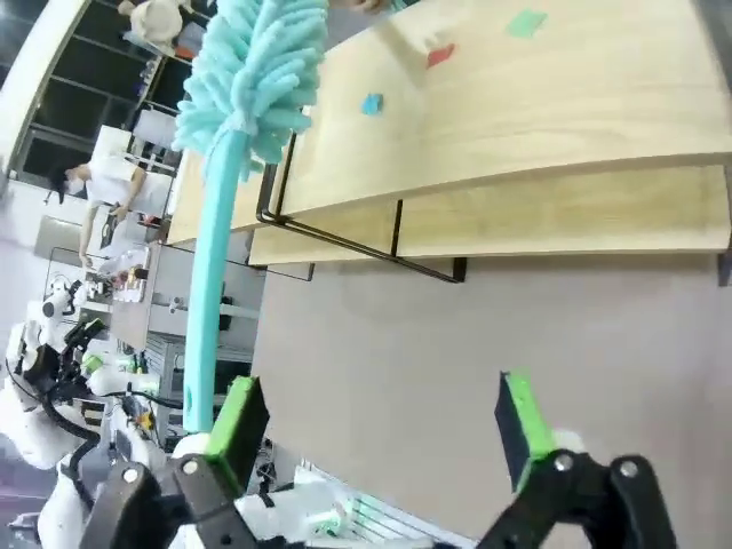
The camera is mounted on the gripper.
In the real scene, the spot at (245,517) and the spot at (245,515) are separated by 0.6 cm, point to point.
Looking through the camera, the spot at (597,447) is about 44.5 cm away.
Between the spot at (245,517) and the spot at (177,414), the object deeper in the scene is the spot at (177,414).
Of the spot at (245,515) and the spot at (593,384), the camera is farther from the spot at (245,515).
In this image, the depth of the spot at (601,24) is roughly 19.4 cm.
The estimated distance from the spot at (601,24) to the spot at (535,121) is 8.3 cm.
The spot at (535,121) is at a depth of 22.5 cm.
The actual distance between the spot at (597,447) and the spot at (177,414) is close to 224.6 cm.
